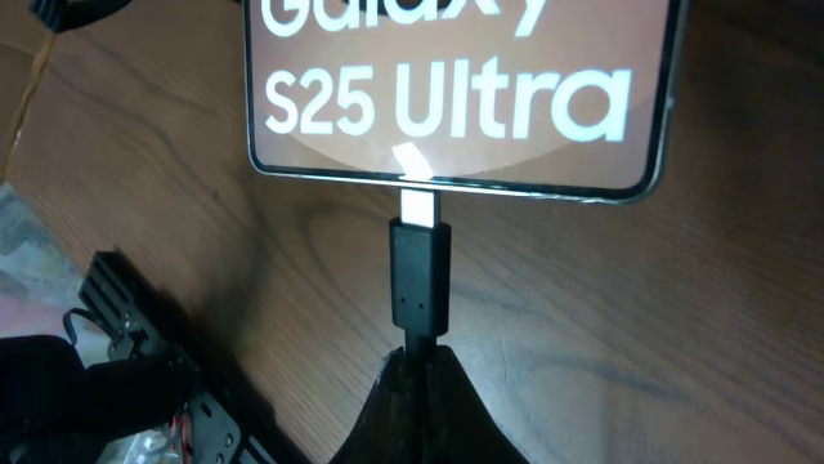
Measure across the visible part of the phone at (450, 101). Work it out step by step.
True size ≈ 7.6 cm
Edge pixels: (247, 101), (674, 101)
Size in pixels = 674 - 247 = 427 px
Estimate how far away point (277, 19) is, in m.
0.079
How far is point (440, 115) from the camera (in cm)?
7.0
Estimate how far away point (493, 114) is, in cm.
6.7
